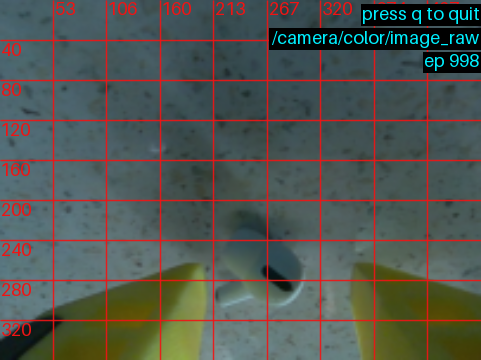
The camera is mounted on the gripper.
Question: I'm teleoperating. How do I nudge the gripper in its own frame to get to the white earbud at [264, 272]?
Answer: 0.4 centimetres left, 0.8 centimetres up and 0.5 centimetres back.

